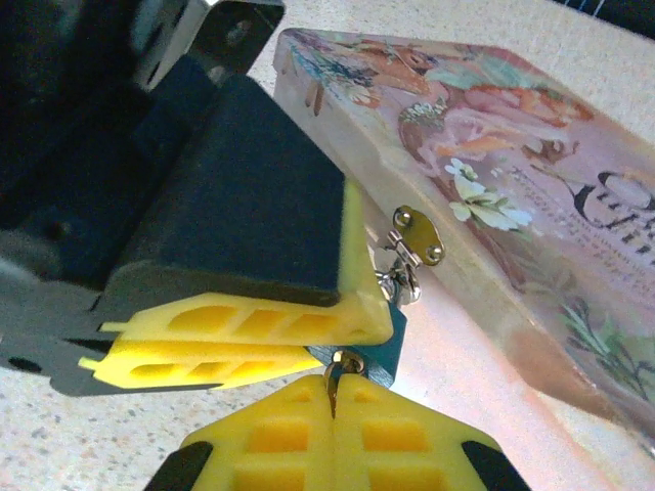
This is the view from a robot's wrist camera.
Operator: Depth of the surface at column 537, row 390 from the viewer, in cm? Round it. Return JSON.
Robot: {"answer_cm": 10}
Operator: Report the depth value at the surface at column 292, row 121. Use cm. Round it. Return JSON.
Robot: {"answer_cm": 9}
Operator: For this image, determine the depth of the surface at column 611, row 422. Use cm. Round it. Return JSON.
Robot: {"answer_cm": 8}
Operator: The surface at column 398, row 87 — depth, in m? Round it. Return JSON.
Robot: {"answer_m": 0.17}
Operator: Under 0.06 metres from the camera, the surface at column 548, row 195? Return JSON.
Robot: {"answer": false}
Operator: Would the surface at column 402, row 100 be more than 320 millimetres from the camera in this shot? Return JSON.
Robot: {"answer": false}
